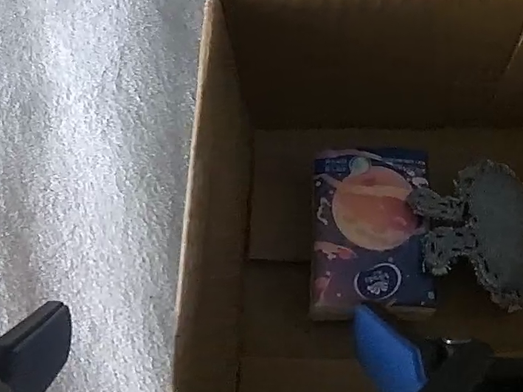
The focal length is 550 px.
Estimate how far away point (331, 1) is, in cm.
18.1
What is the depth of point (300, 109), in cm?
23.8
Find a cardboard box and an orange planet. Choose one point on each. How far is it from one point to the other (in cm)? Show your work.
Cardboard box: pixel (460, 74), depth ≈ 20.5 cm
Orange planet: pixel (369, 208), depth ≈ 20.6 cm
Gap in the image plane ≈ 6.7 cm
Depth gap = 20.6 - 20.5 = 0.1 cm
Total distance = √(gap in the image plane² + depth gap²) = √(6.7² + 0.1²) = 6.7 cm
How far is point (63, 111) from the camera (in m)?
0.304
